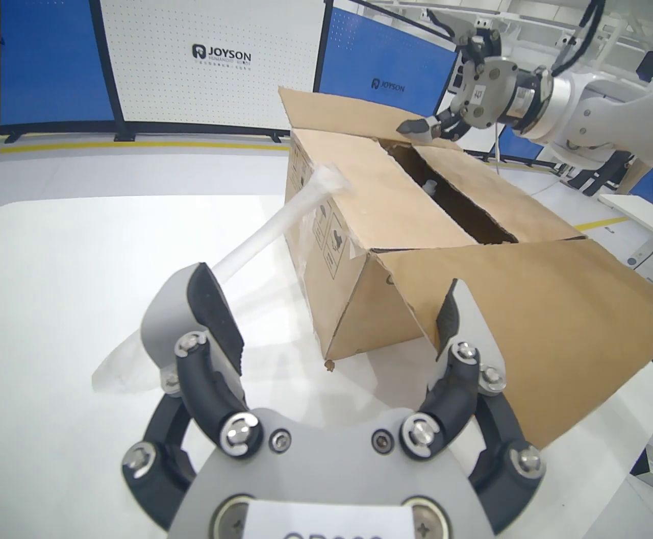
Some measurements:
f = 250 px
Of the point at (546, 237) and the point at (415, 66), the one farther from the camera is the point at (415, 66).
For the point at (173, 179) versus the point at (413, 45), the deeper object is the point at (413, 45).
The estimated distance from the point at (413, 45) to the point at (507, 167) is 2.4 metres.
